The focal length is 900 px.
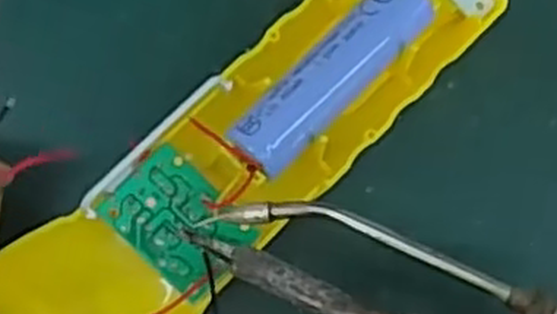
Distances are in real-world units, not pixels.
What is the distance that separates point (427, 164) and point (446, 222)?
0.018 metres

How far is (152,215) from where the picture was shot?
0.764 feet

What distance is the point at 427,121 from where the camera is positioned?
27.0 cm

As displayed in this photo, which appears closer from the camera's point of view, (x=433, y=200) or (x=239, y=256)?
(x=239, y=256)

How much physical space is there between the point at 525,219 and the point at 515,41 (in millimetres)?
55

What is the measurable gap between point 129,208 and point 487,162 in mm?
109

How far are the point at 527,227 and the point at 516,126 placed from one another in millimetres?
31

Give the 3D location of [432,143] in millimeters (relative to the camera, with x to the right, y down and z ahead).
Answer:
(46, -4, 270)

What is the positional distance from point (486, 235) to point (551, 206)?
23 mm

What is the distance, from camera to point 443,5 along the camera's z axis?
26.4 cm

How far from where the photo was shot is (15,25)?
0.258 m

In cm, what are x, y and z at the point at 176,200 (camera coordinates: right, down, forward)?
(-2.6, 1.1, 23.5)

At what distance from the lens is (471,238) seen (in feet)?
0.873

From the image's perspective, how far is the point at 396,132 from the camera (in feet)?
0.882

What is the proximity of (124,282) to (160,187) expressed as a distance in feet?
0.117

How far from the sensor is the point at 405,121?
0.884 ft

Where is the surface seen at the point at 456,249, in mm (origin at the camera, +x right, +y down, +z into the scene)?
(53, 27, 265)

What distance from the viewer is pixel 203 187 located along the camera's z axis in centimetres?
23.6

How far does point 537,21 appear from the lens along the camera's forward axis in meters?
0.276
